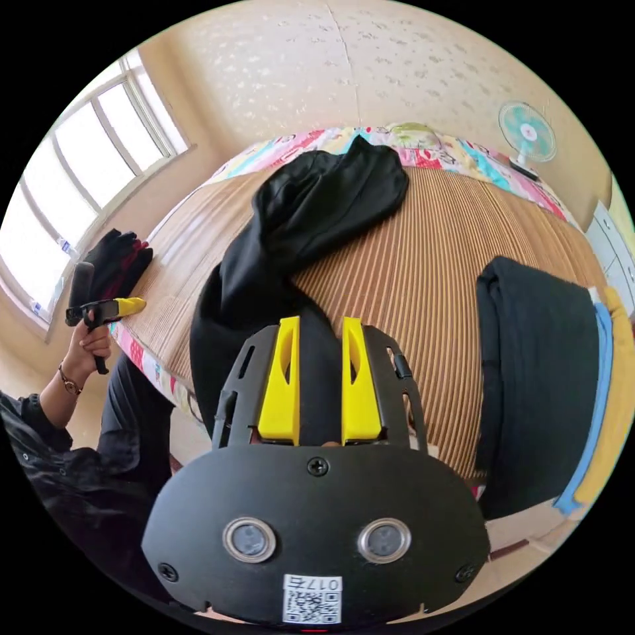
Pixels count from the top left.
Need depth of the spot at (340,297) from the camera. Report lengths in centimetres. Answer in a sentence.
Looking through the camera, the spot at (340,297) is about 26.9 cm away.

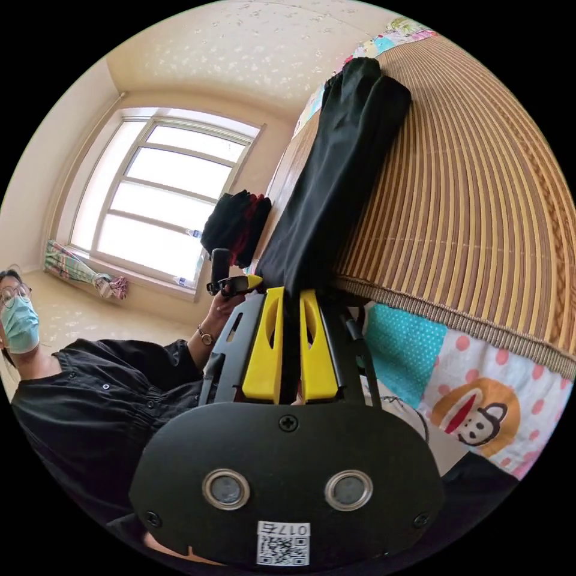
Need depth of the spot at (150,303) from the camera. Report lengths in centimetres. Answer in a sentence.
Looking through the camera, the spot at (150,303) is about 130.0 cm away.

